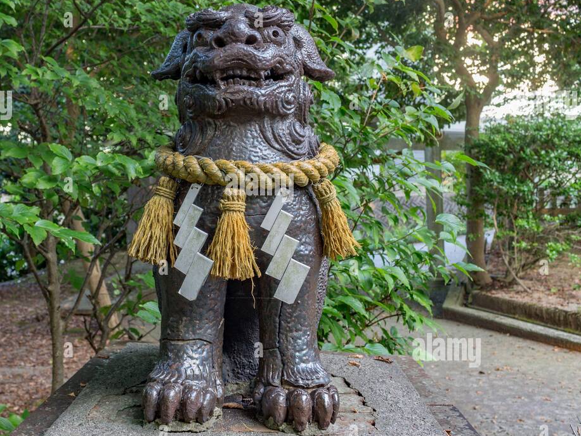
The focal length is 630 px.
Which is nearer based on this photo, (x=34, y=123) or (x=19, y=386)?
(x=34, y=123)

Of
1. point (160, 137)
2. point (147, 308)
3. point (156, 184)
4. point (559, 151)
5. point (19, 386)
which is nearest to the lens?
point (156, 184)

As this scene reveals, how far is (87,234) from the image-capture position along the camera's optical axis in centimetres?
231

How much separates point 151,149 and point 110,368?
1.24m

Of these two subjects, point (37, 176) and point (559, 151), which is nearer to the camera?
point (37, 176)

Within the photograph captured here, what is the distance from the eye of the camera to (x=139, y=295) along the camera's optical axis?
10.9 ft

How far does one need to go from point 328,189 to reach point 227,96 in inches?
17.7

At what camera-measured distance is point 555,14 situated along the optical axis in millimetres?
6338

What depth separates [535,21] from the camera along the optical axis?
247 inches

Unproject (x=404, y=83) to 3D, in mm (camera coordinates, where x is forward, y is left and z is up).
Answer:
(2960, -524, 622)

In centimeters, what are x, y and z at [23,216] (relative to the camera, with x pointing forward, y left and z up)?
(210, 90, 0)

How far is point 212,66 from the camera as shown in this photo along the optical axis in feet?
6.53

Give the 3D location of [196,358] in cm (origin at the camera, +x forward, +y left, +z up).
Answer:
(200, 30, -44)

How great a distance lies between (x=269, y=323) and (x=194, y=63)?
87 cm

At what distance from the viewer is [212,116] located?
205 centimetres

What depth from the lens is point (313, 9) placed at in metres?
2.81

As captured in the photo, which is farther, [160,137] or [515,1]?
[515,1]

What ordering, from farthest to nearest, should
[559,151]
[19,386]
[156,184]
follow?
[559,151] > [19,386] > [156,184]

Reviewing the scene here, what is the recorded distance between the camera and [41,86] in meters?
2.83

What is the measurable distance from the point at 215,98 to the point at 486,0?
5.06 meters

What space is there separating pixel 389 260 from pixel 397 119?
0.86 m

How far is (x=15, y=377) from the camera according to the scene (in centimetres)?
544

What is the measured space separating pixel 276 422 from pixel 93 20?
2753 mm
